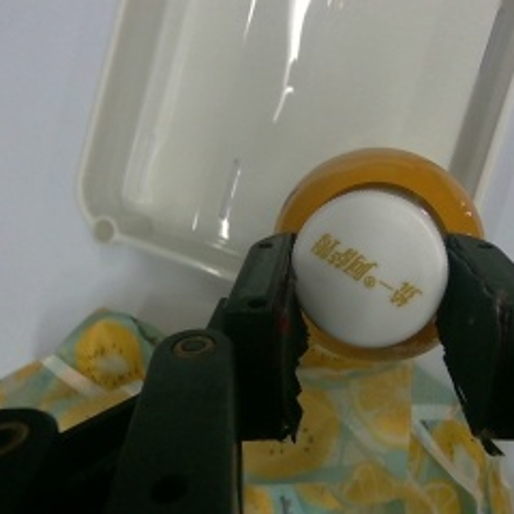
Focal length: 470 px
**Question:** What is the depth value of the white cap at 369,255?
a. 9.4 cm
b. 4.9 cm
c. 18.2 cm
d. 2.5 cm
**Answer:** a. 9.4 cm

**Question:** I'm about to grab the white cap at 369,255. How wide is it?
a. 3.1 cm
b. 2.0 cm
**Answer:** a. 3.1 cm

